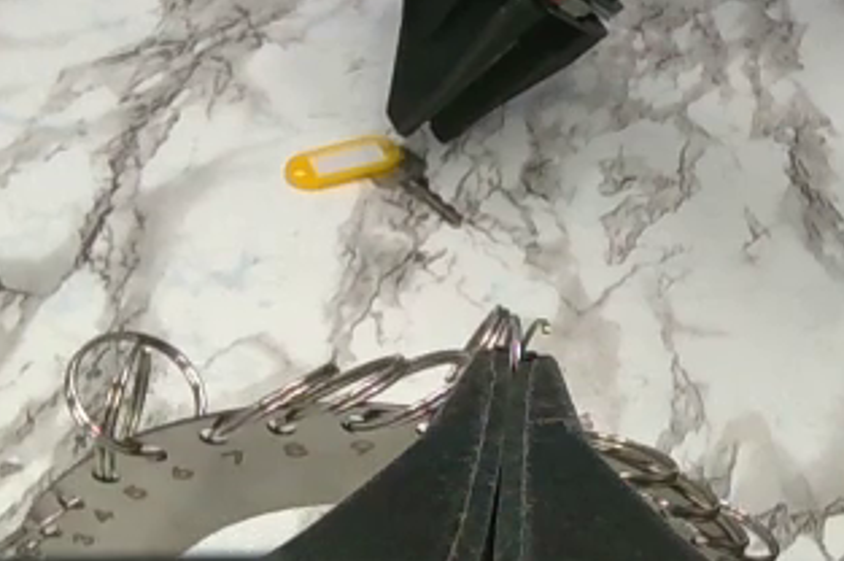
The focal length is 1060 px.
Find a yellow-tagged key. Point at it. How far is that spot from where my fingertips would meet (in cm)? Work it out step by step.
Where the fingertips would meet: at (517, 378), depth ≈ 14.9 cm
Yellow-tagged key: at (368, 157), depth ≈ 44.6 cm
Forward = object depth - fingertip depth = 44.6 - 14.9 = 29.7 cm
Right of the fingertips ≈ -7.6 cm
Down from the fingertips ≈ -5.5 cm
Distance = sqrt(forward^2 + right^2 + down^2) = sqrt(29.7^2 + (-7.6)^2 + (-5.5)^2) = 31.1 cm
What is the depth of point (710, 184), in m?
0.470
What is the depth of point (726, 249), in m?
0.441
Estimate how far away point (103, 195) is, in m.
0.413
